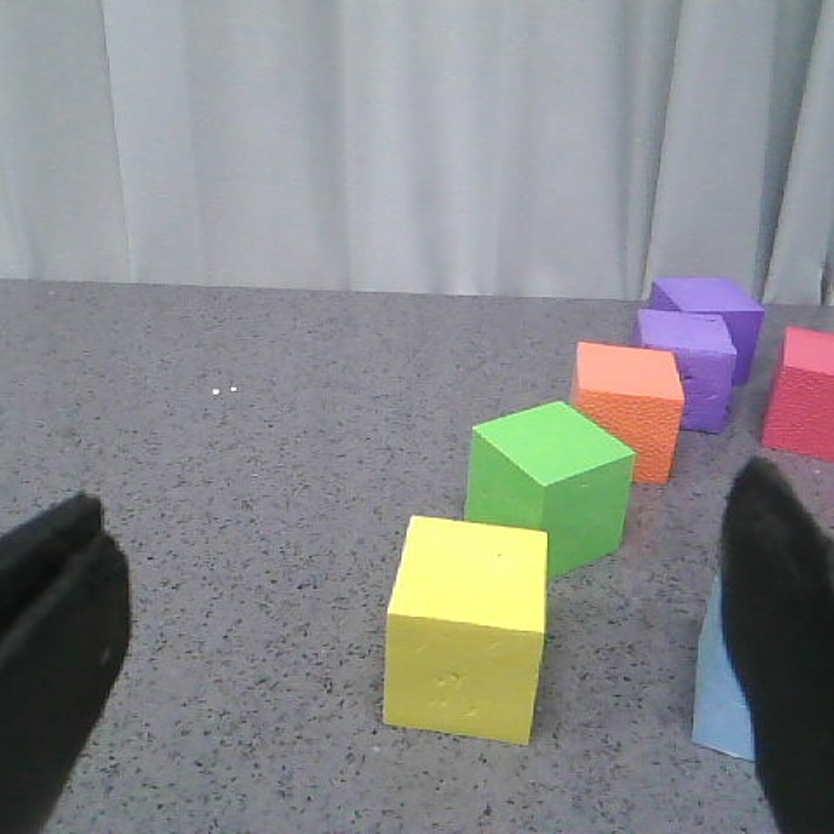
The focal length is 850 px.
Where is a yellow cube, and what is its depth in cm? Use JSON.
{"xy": [466, 612], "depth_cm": 32.3}
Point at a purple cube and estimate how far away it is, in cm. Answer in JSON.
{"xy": [716, 296], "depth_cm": 61.5}
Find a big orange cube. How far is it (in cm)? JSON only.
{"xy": [628, 390], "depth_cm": 48.7}
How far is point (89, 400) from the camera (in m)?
0.56
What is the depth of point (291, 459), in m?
0.51
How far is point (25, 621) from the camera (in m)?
0.08
